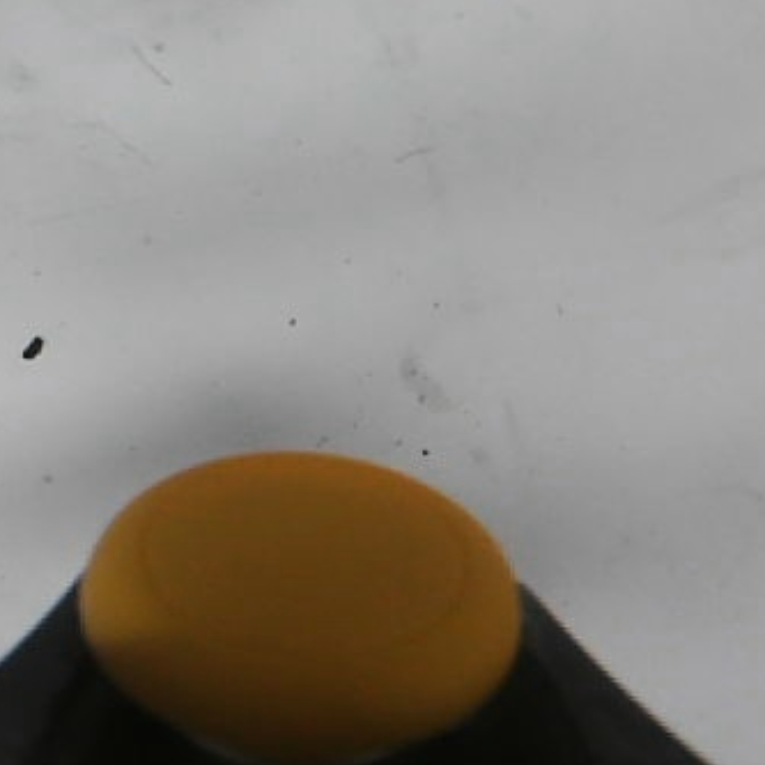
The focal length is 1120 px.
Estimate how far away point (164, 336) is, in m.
0.26
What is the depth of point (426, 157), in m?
0.26
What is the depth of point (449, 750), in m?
0.10
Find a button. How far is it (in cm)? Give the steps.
Position in the image: (304, 609)
Edge pixels: (81, 609), (518, 609)
Size in pixels = 518 − 81 = 437 px
Real size ≈ 3.9 cm
Distance from the camera = focal length × real size ÷ size in pixels = 1120 × 3.9 ÷ 437 = 10.0 cm
